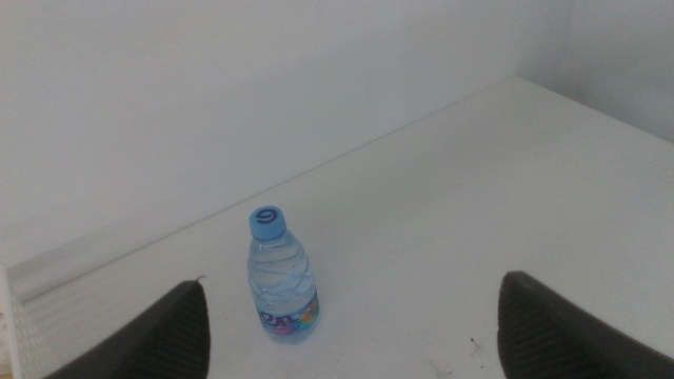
further back: the bottle located at (281, 276) or the surface at (476, 252): The surface at (476, 252).
distance from camera to the surface at (133, 19): 49.8 cm.
the surface at (159, 79) camera range: 54.6 cm.
more distant of the surface at (239, 263) / the surface at (284, 225): The surface at (239, 263).
